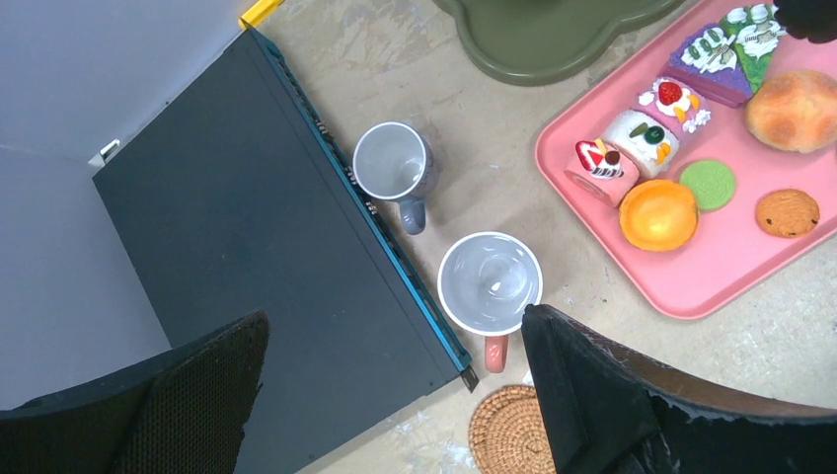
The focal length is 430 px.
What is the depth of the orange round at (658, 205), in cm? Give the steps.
Real size ≈ 6.3 cm
Edge pixels: (658, 179), (658, 252)
Apparent size = 252 − 179 = 73 px
Depth = focal length × real size ÷ apparent size = 430 × 6.3 ÷ 73 = 37.1 cm
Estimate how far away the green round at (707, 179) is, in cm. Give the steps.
Real size ≈ 4.3 cm
Edge pixels: (695, 162), (725, 203)
Apparent size = √((725 − 695)² + (203 − 162)²) = 51 px
Depth = focal length × real size ÷ apparent size = 430 × 4.3 ÷ 51 = 36.3 cm
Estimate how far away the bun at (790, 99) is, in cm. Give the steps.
Real size ≈ 6.4 cm
Edge pixels: (790, 70), (790, 151)
Apparent size = 151 − 70 = 81 px
Depth = focal length × real size ÷ apparent size = 430 × 6.4 ÷ 81 = 34.0 cm
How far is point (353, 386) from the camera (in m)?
0.42
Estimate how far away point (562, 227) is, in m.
0.41
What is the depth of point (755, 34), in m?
0.34
